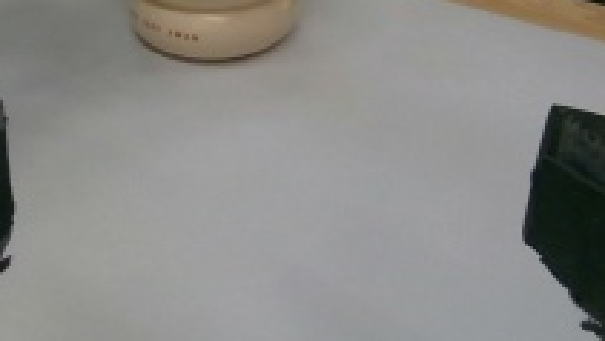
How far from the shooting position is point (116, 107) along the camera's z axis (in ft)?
1.014

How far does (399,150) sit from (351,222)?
5.4 centimetres

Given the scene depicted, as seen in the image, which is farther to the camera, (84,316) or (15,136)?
(15,136)

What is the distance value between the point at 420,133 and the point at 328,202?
6.7 centimetres

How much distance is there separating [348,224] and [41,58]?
207 millimetres

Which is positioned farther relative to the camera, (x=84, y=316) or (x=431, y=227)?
(x=431, y=227)

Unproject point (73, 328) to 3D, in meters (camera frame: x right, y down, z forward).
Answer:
(-0.079, 0.055, 0.213)

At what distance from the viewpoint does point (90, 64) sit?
13.36 inches

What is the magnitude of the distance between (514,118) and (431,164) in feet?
0.194

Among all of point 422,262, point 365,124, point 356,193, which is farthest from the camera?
point 365,124

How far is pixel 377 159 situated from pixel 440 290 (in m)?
0.074

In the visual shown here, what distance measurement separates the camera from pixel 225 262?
0.240 meters

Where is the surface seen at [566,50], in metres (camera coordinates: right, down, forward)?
(0.149, -0.070, 0.376)

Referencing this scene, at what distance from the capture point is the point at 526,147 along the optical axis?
304 millimetres

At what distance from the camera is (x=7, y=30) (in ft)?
1.198

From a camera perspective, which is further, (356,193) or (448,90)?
(448,90)

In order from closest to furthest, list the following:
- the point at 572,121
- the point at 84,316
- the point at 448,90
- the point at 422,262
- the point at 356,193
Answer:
the point at 572,121
the point at 84,316
the point at 422,262
the point at 356,193
the point at 448,90

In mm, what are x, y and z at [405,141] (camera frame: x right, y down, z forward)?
(47, -14, 302)

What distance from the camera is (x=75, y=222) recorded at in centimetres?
24.9

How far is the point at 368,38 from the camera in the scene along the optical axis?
14.83 inches

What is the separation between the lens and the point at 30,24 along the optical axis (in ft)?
1.216

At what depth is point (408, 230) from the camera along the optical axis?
0.851 ft

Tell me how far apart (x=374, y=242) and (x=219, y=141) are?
0.289ft
